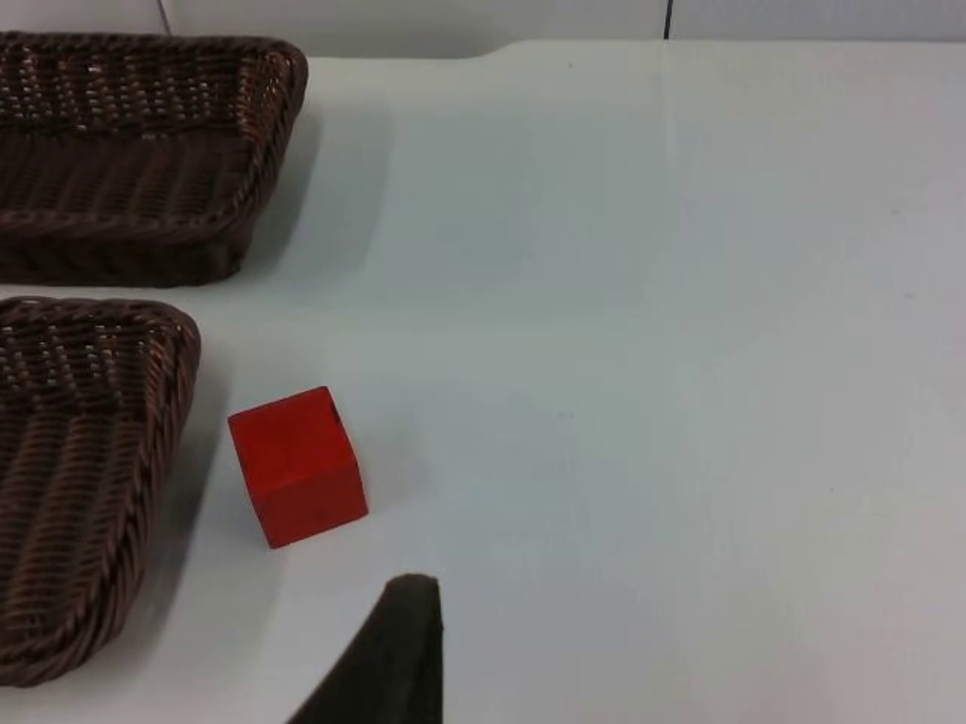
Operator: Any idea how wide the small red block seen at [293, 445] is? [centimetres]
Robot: 4.8 cm.
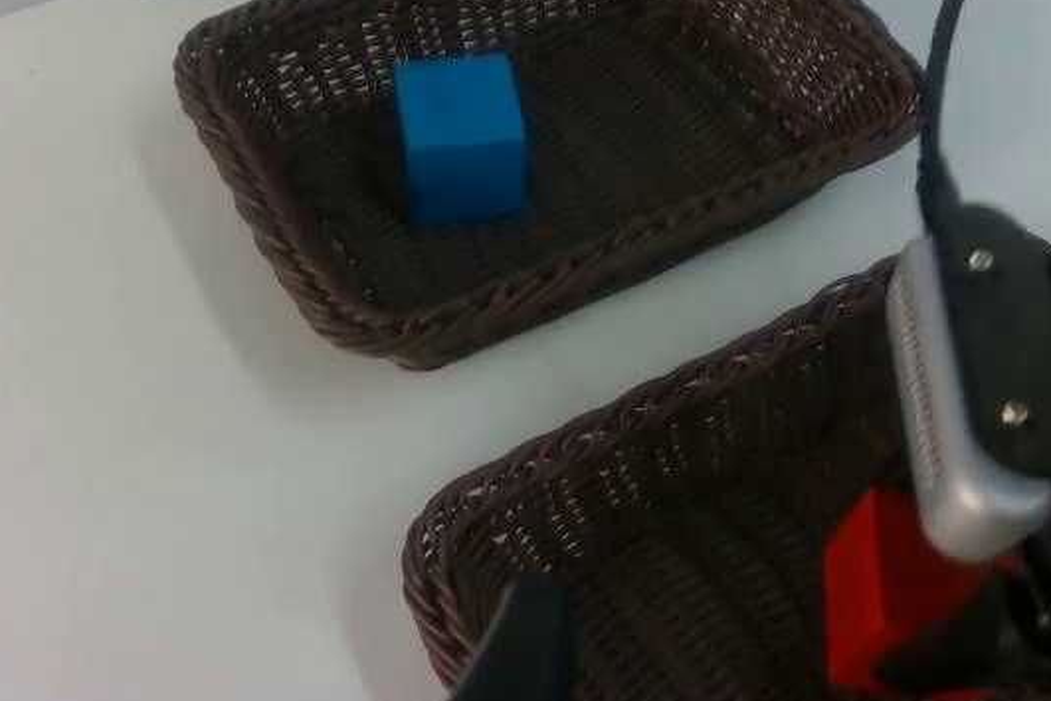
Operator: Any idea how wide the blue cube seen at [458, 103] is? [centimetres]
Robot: 4.9 cm.
